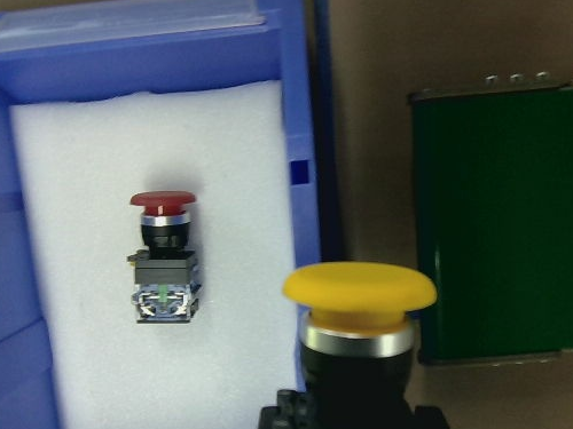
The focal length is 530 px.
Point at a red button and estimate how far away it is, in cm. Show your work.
Position in the image: (162, 204)
Endpoints: (132, 203), (185, 203)
Size in the image = 185 - 132 = 53 px
True size ≈ 3.0 cm
Depth = focal length * true size / size in the image = 530 * 3.0 / 53 = 30.0 cm
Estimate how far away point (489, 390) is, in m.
0.40
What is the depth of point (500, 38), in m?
0.36
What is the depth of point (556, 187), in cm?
30.4
